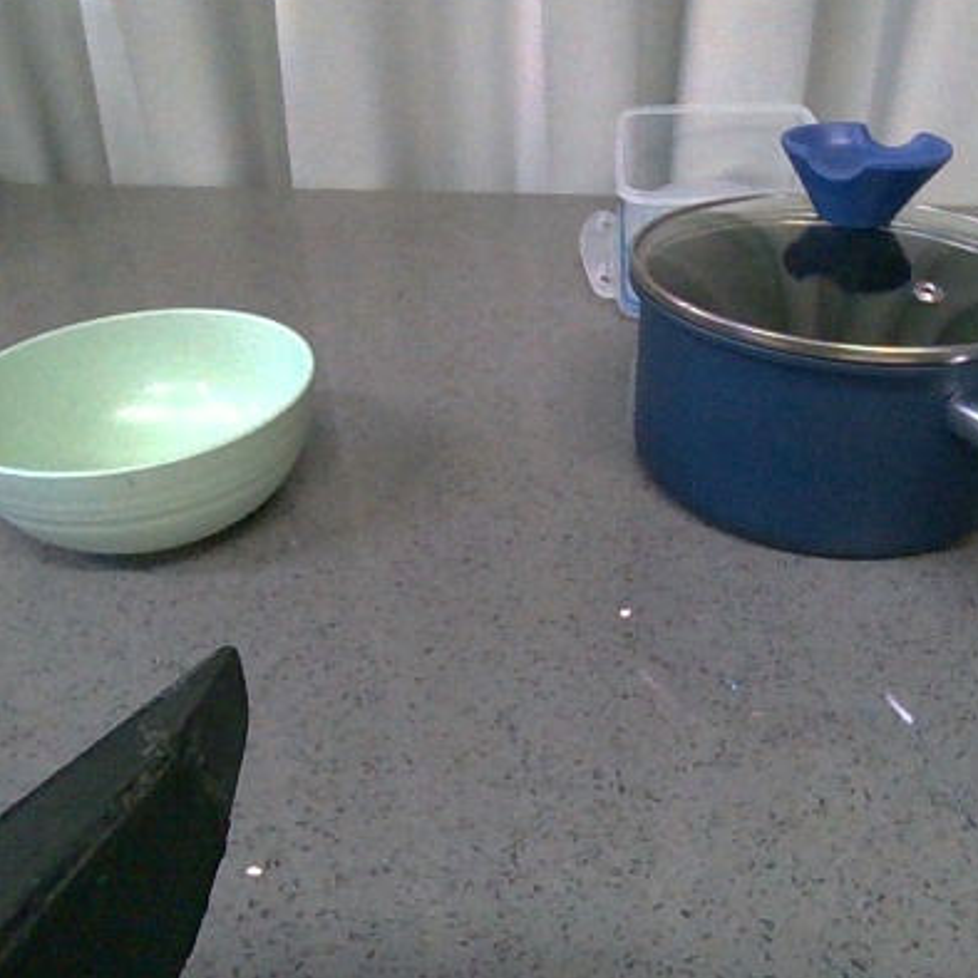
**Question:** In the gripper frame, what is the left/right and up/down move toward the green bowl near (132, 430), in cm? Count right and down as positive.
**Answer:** [-19.3, 13.7]

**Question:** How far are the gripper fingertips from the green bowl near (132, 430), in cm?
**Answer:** 38.3

